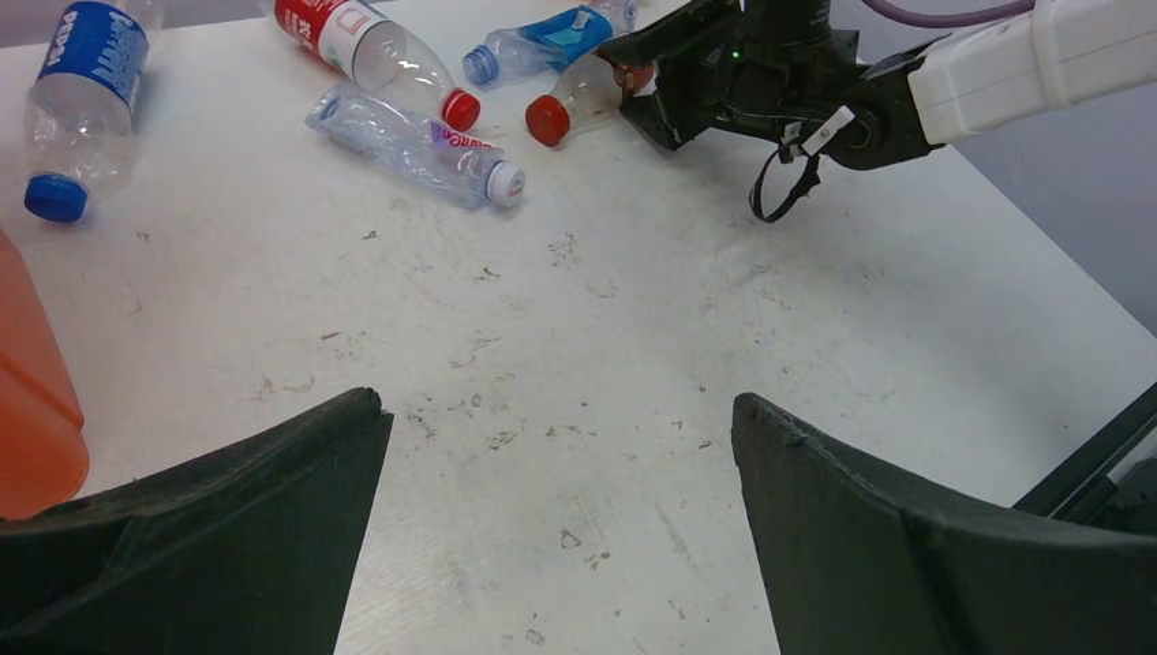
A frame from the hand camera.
The orange bin at (41, 419) or the red cap at (547, 119), farther from camera? Reply in plain English.
The red cap is farther.

Can you estimate how long the bottle at (440, 157) is? Answer in centimeters. Reply in plain English.
Estimated 17.9 cm.

